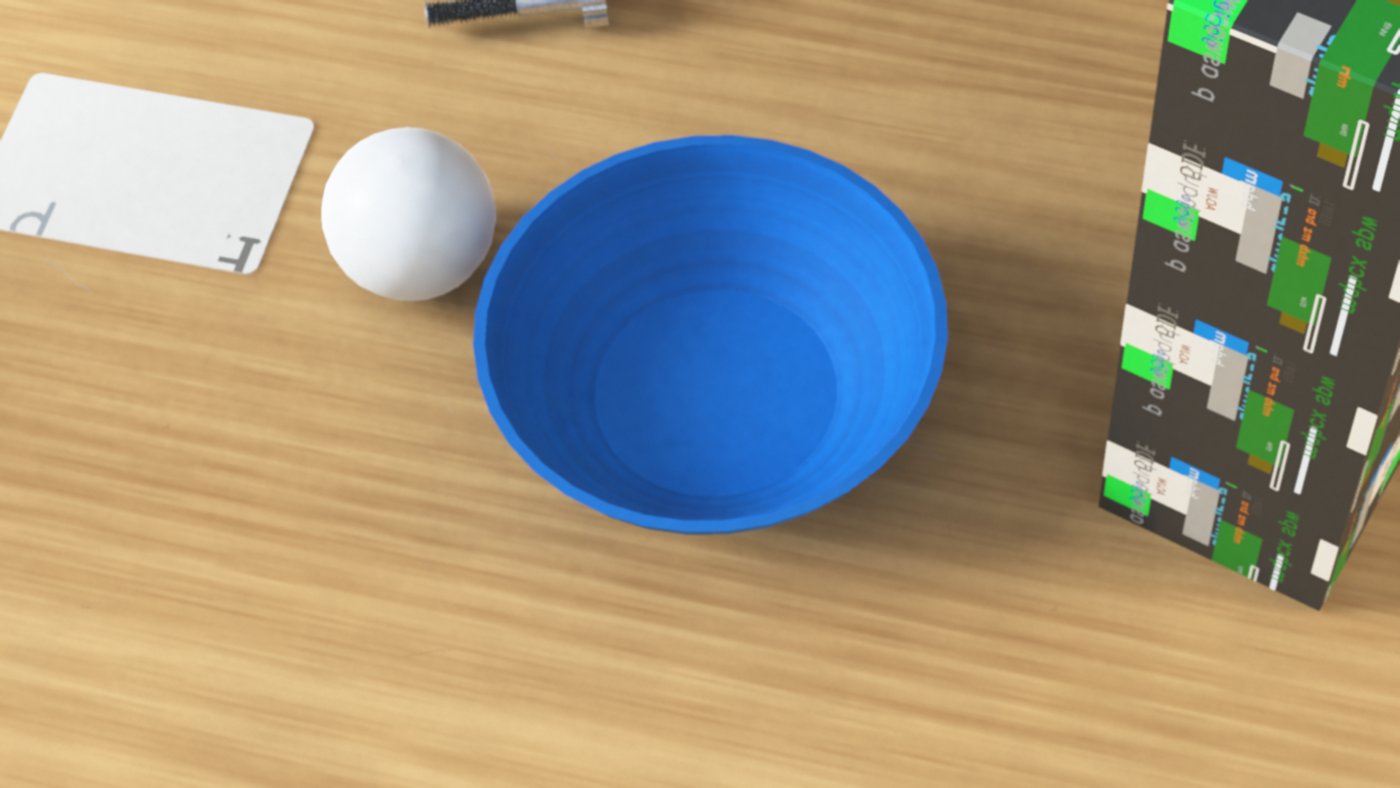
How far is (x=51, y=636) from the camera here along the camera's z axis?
691mm

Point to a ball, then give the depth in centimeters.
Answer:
(409, 214), 70.3 centimeters

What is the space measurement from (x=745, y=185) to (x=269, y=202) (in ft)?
0.45

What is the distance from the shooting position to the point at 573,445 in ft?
2.29

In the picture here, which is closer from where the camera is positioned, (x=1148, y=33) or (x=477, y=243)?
(x=477, y=243)

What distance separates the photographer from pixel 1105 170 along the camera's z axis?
74.9 cm

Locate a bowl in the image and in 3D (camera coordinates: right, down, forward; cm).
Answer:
(710, 334), at (0.3, -1.6, 72.3)

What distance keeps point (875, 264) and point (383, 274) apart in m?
0.13

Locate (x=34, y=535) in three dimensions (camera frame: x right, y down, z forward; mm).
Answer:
(-172, 36, 707)

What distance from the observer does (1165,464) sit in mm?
659

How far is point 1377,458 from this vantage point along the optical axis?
25.11 inches

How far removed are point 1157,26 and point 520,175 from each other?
7.28 inches

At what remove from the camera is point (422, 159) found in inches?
27.86

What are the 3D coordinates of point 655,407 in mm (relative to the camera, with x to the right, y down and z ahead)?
(-12, 4, 712)

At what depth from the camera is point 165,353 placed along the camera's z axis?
2.409 feet

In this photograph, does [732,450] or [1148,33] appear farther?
[1148,33]

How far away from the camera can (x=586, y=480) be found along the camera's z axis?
685 millimetres

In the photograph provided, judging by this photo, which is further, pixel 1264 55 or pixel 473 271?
pixel 473 271

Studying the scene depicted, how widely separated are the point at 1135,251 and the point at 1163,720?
12.9 centimetres
